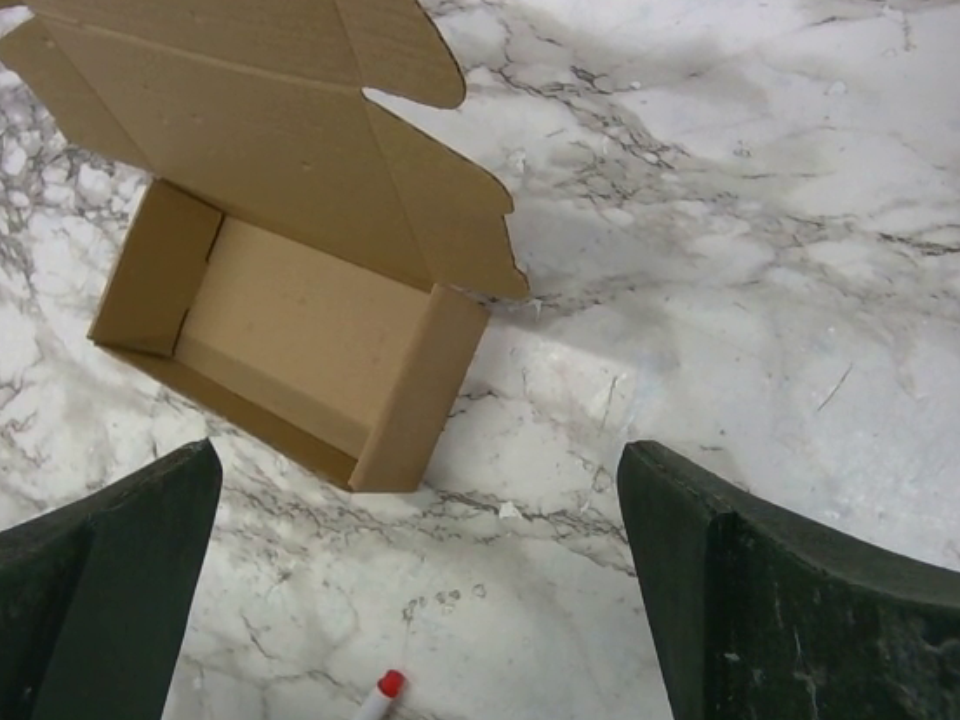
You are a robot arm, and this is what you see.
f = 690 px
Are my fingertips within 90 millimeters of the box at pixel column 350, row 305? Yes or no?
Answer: no
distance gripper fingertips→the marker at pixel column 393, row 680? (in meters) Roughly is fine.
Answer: 0.19
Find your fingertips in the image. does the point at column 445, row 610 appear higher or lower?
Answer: lower
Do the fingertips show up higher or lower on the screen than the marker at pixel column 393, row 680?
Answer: higher
